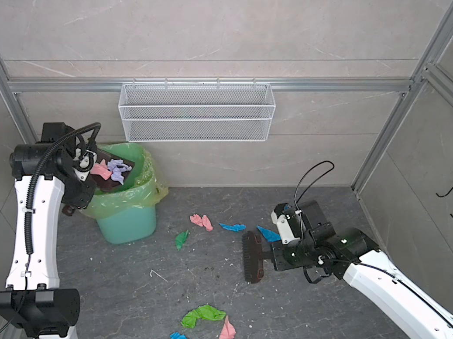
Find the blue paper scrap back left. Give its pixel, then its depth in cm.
(236, 227), 110.1 cm
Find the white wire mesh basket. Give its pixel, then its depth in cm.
(145, 117), 95.5 cm
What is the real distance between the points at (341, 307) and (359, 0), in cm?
81.9
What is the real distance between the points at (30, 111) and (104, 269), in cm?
55.7
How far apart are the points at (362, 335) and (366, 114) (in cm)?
68.4
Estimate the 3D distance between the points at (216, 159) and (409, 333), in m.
0.84
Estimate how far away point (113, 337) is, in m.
0.88
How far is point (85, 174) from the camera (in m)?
0.69
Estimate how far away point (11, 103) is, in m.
0.95
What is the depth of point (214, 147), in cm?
114.2
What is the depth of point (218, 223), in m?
1.12
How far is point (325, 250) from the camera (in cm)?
54.8
